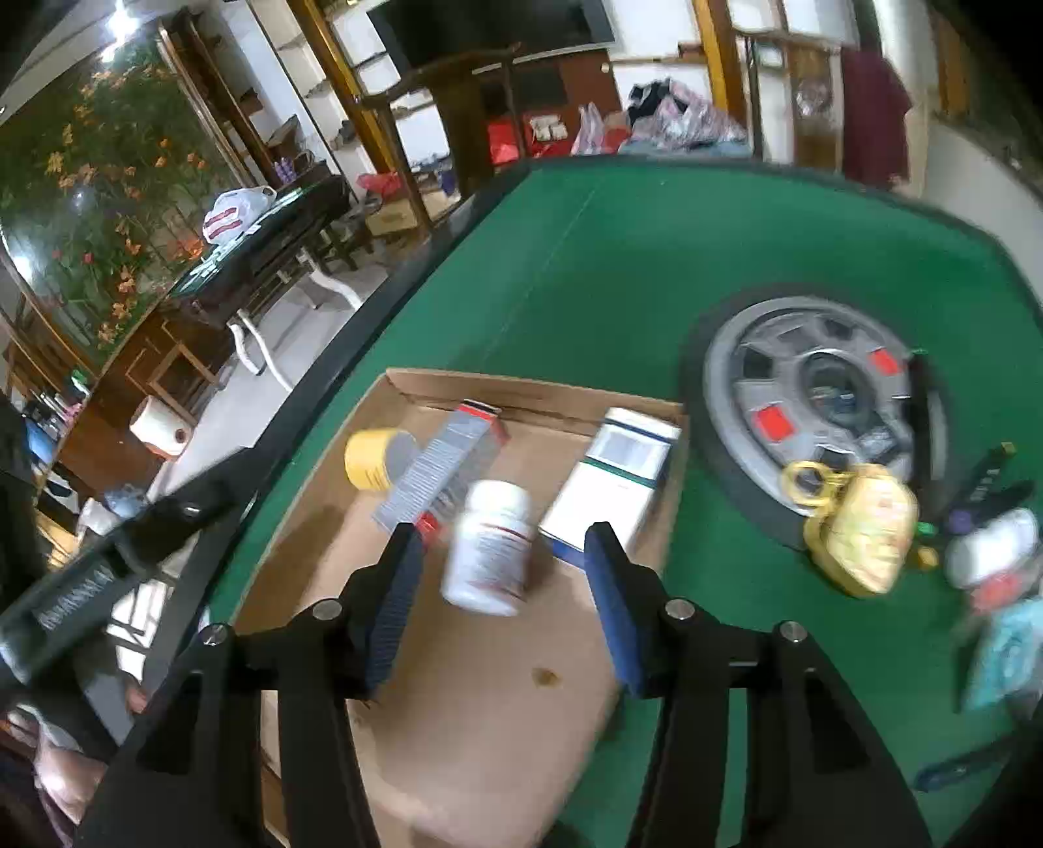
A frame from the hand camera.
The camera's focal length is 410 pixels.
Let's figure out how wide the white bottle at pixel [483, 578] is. Roughly 3.6 centimetres.
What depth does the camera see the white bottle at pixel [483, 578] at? Roughly 17.1 centimetres.
